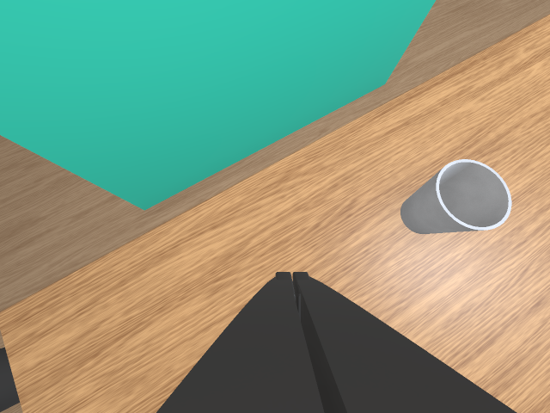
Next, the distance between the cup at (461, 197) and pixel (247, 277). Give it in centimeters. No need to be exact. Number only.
27
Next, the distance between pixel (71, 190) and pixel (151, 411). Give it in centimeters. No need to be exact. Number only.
104
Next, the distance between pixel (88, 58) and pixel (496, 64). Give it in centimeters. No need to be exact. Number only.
69
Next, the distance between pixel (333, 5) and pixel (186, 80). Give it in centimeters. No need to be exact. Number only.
41
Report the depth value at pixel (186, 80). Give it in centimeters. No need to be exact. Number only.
55
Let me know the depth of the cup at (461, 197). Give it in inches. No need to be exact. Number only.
11
